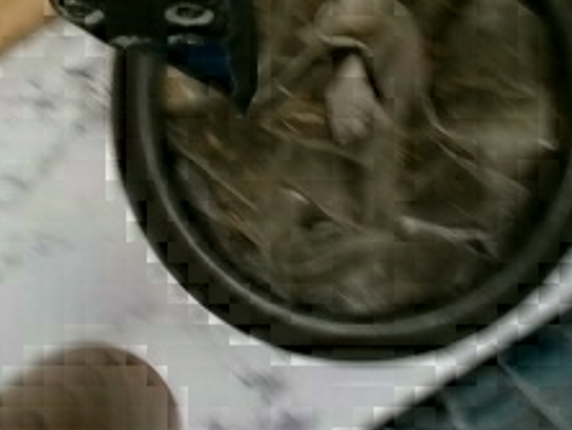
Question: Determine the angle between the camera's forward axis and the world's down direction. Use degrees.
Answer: around 4 deg

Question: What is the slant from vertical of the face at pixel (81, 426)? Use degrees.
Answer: around 1 deg

